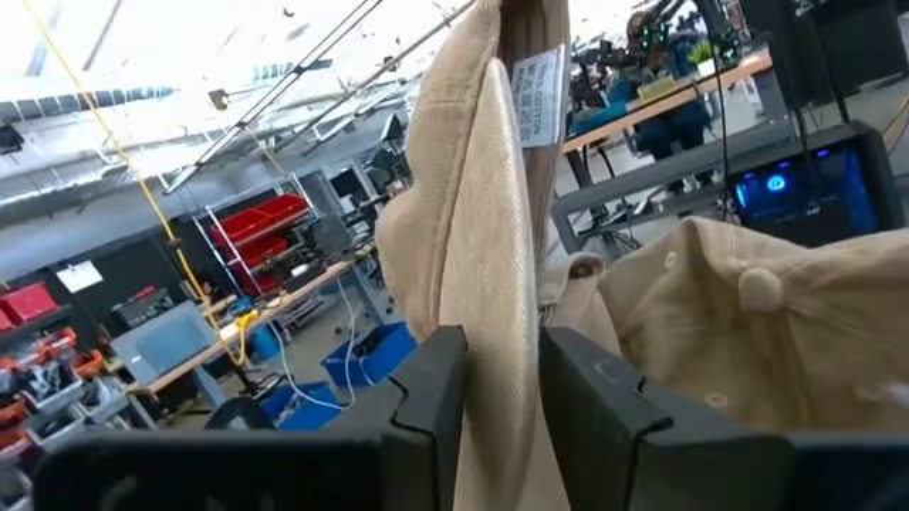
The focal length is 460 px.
### How far do you have to raise or lower the gripper, in its own frame, to point straight at the white care label? (in metres) Return JSON. Use signs: + is down.
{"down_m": -0.059}

### Is the white care label to the gripper's left or to its right? Return JSON.
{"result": "right"}

### Camera-to-white care label range? (in metres) Return JSON.
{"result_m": 0.123}

